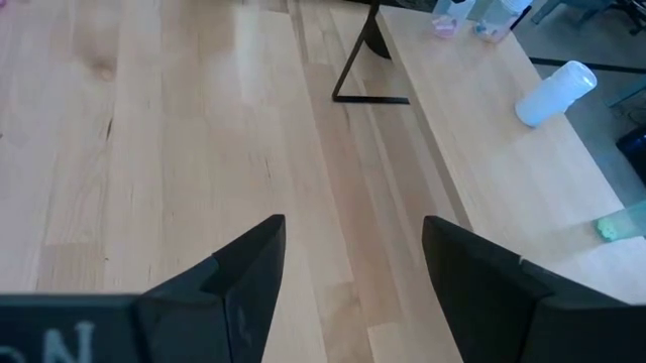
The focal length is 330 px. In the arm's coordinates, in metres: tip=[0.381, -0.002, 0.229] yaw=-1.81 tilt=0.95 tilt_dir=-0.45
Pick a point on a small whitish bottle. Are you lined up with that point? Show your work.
Small whitish bottle: pixel (447, 21)
Spot straight below the gripper: (264, 327)
Offset right in the picture ≈ 0.147 m
Offset up in the picture ≈ 0.291 m
Picture right, in the arm's axes = (cos(yaw), sin(yaw)) = (cos(-1.81), sin(-1.81)) = (-0.237, -0.972)
Picture up, in the arm's axes = (-sin(yaw), cos(yaw)) = (0.972, -0.237)
Move = offset right × picture right + offset up × picture up = 0.147 × (-0.237, -0.972) + 0.291 × (0.972, -0.237) = (0.248, -0.212) m
Target = tip + move = (0.381, -0.002) + (0.248, -0.212) = (0.629, -0.214) m
Length of the move = √(0.248² + (-0.212)²) = 0.326 m
Lined up (within 0.02 m)? 0.326 ≥ 0.02, so no
